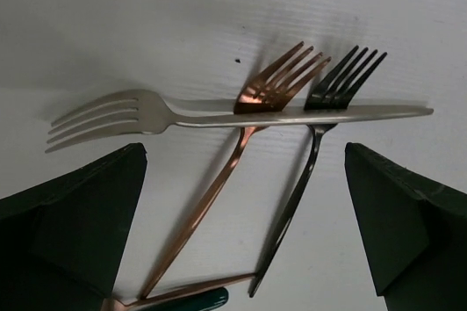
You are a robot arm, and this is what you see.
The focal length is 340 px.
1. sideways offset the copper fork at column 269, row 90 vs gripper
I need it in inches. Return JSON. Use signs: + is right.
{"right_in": 0.5}
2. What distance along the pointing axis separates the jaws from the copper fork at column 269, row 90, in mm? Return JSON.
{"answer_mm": 45}
